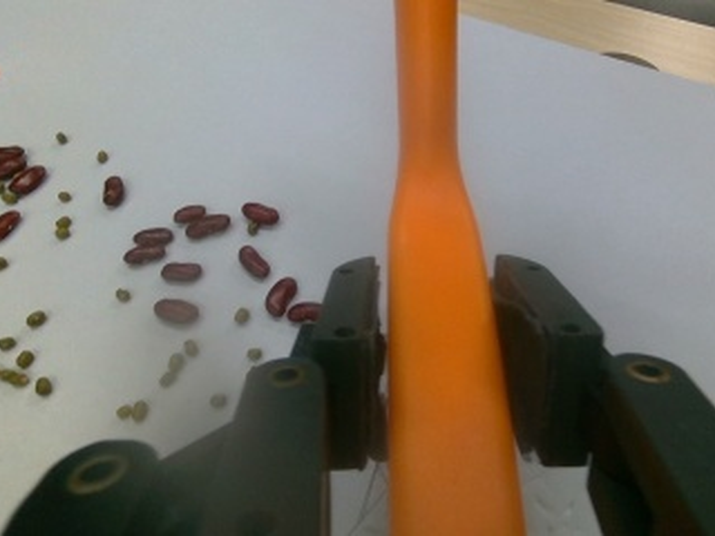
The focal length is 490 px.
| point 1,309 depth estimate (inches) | 7 |
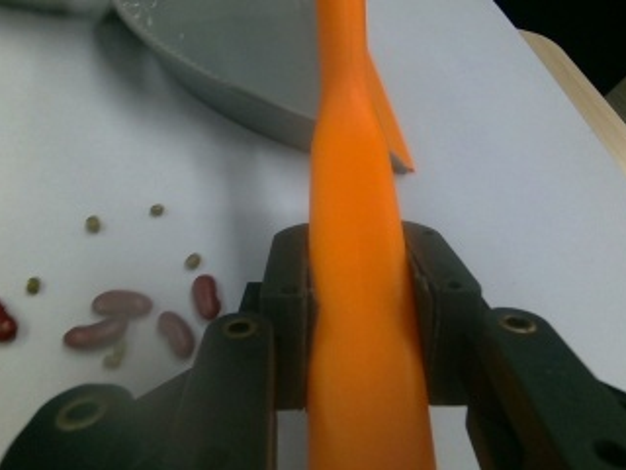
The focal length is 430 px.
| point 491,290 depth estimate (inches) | 7 |
